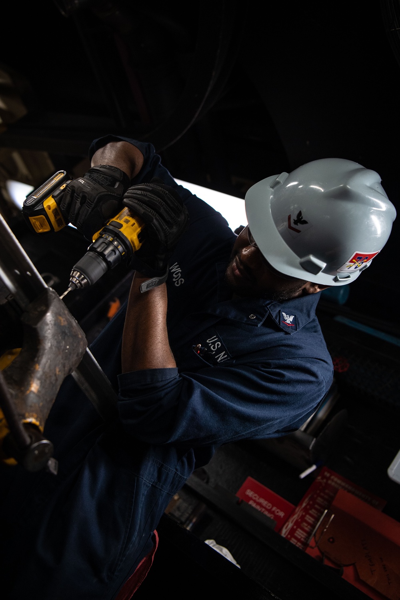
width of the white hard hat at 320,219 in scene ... 22.5 centimetres
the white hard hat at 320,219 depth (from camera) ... 86.0 centimetres
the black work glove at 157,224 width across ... 9.9 centimetres
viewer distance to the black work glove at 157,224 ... 80.2 centimetres
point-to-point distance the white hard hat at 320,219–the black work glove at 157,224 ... 29.0 centimetres
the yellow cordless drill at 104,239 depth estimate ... 78.3 centimetres
